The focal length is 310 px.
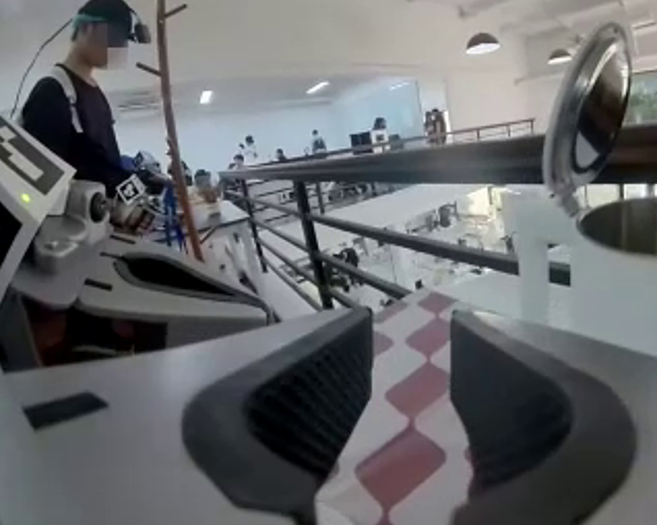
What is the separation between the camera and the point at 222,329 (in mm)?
179

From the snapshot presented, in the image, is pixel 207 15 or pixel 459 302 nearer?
pixel 459 302

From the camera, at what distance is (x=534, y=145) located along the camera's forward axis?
1.184 ft

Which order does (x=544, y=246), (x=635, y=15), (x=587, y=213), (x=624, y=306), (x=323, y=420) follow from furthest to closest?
(x=635, y=15) > (x=544, y=246) > (x=587, y=213) > (x=624, y=306) > (x=323, y=420)

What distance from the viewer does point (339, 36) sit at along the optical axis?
3.800 m

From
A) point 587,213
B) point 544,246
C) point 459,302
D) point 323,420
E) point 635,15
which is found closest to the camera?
point 323,420

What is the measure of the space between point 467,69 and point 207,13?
15.154 ft

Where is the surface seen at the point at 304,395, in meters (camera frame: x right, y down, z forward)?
(-0.008, 0.038, 0.093)

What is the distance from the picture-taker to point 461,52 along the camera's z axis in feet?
14.652

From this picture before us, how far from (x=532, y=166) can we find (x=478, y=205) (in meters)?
6.765

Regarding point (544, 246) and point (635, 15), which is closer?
point (544, 246)

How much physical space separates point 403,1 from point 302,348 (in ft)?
19.046

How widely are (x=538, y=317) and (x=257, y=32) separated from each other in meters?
4.578

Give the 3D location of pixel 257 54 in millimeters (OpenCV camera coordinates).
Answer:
(-1108, -2647, 3578)

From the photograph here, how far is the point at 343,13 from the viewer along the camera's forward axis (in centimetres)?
367.4

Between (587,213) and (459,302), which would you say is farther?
(459,302)

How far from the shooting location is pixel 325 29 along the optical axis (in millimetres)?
3705

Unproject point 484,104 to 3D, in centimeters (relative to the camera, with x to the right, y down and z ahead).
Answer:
(303.2, -304.3, 498.7)

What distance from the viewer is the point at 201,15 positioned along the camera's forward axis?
3135 mm

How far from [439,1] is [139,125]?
20.082ft

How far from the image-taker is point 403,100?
17.594 feet

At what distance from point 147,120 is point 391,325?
21.725ft

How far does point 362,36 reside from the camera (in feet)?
12.793
